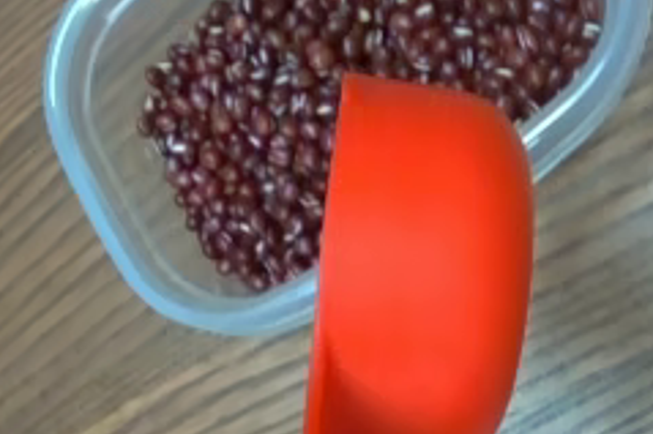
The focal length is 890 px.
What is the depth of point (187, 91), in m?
0.276
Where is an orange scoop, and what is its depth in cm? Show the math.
Position in the image: (430, 217)
Endpoints: (313, 349), (514, 374)
Span in pixels = sqrt((514 - 313)^2 + (374 - 349)^2) = 203 px
Actual span ≈ 2.8 cm
Distance from the camera = focal length * actual span / span in pixels = 890 * 2.8 / 203 = 12.3 cm
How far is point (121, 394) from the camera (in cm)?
33.7
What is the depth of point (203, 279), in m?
0.261
